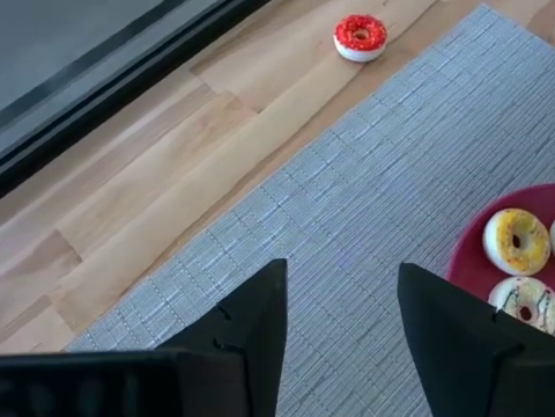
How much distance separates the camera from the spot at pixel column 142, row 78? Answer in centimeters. 37 cm.
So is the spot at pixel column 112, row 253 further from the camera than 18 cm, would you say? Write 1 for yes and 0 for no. 1
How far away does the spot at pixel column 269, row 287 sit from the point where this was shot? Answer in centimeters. 8 cm.
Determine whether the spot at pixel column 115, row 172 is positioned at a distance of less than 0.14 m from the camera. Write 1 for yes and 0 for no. 0
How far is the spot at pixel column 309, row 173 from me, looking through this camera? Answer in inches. 12 in.
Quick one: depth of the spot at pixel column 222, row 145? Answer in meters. 0.33 m.
